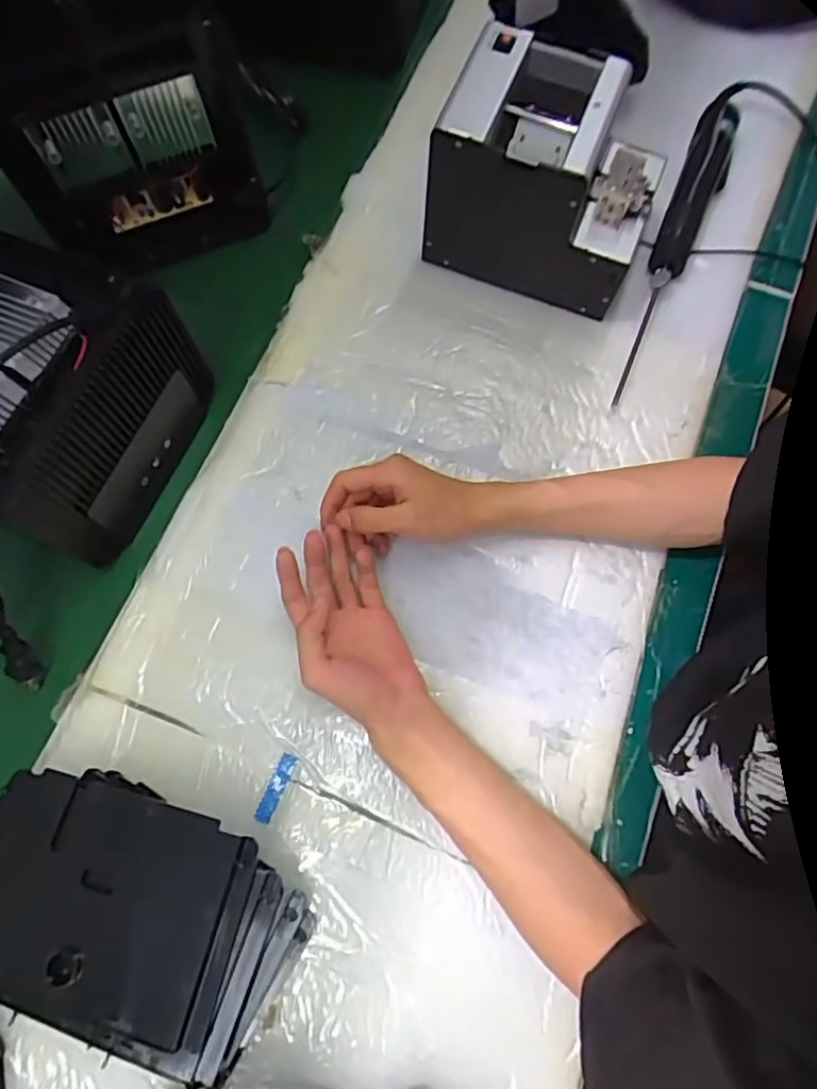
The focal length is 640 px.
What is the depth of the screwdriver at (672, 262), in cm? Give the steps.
Edges: (734, 86), (615, 407)
True size across the view ≈ 32.5 cm
Apparent size = √((734 − 615)² + (407 − 86)²) = 342 px
Depth = focal length × true size / apparent size = 640 × 32.5 / 342 = 60.8 cm
